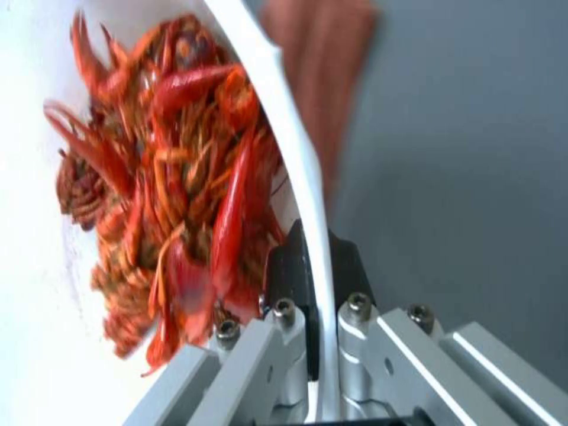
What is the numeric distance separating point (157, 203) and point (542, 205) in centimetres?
24.3

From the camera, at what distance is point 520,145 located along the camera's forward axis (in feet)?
0.646

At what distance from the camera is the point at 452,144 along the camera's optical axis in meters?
0.225

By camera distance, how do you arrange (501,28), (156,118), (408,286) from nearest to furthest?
(156,118), (501,28), (408,286)

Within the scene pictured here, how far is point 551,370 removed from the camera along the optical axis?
0.210 metres

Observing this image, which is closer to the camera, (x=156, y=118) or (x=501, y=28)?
(x=156, y=118)

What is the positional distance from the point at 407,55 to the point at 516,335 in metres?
0.184

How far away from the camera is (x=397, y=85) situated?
241 mm

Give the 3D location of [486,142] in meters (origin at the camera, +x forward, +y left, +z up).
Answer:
(0.209, -0.149, 0.039)

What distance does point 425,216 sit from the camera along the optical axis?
248 millimetres

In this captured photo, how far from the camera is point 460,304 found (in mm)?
242

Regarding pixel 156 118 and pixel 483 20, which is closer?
pixel 156 118

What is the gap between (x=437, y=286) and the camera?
0.817 ft

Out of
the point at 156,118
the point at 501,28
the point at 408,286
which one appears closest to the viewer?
the point at 156,118

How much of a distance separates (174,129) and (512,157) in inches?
8.72

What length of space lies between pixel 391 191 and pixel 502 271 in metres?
0.093

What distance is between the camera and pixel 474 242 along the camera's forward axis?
0.746 feet

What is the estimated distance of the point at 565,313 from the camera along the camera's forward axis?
0.654ft

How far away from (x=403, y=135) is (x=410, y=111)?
0.015 meters

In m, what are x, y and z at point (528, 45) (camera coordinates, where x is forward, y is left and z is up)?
(0.188, -0.162, 0.083)

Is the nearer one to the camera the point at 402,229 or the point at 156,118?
the point at 156,118

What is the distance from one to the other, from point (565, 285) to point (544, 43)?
12.3cm

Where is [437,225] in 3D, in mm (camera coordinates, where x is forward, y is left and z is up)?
(243, -131, -8)
